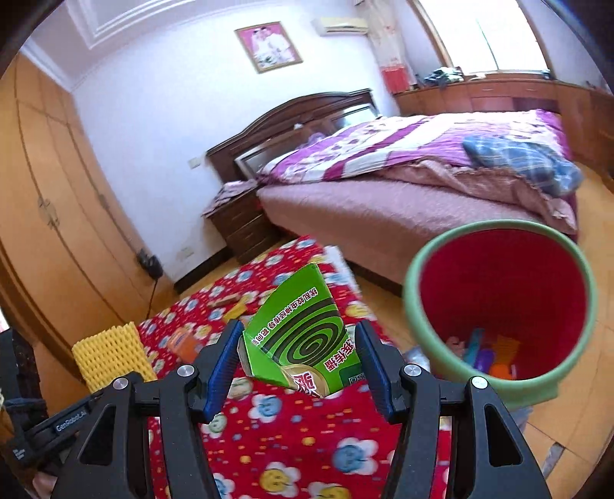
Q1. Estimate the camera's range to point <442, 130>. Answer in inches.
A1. 42.9 in

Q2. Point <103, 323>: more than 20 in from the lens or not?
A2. yes

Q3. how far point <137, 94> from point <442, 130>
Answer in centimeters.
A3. 246.3 cm

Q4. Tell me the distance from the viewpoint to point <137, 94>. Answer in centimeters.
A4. 134.0 cm

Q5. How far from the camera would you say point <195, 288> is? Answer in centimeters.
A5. 200.6 cm

